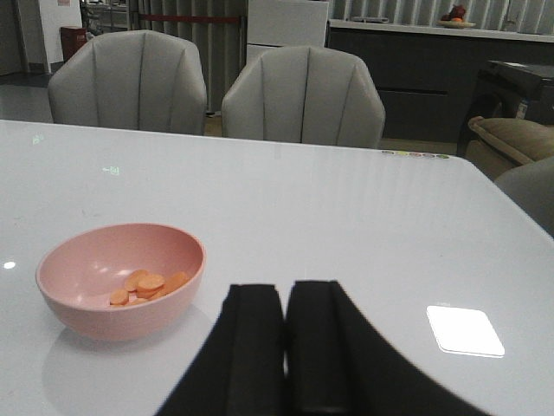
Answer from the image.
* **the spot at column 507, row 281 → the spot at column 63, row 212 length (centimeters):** 54.2
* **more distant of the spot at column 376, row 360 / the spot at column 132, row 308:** spot at column 132, row 308
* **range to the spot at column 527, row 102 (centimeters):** 157.9
